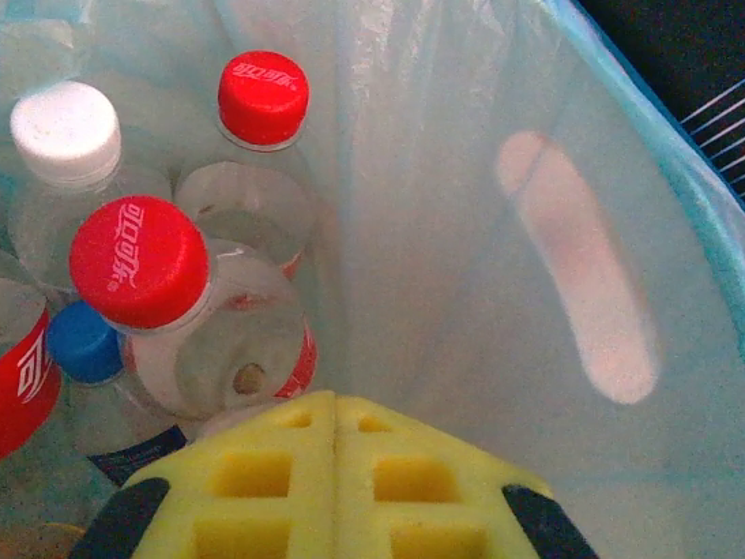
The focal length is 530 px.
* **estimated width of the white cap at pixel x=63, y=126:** 1.2in
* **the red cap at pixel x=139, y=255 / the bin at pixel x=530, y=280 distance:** 5.1in
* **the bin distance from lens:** 7.2in
